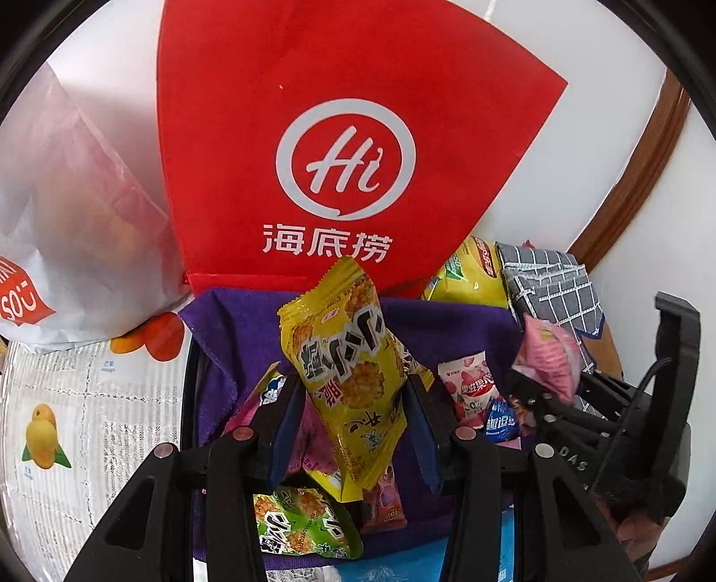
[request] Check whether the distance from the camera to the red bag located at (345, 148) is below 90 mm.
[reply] no
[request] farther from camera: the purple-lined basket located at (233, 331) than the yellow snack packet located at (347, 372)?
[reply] yes
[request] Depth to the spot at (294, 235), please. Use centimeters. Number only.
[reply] 18.6
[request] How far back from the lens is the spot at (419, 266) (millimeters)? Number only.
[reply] 230
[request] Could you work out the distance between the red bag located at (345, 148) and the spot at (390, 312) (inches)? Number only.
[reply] 6.2
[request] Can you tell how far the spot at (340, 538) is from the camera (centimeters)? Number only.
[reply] 12.1
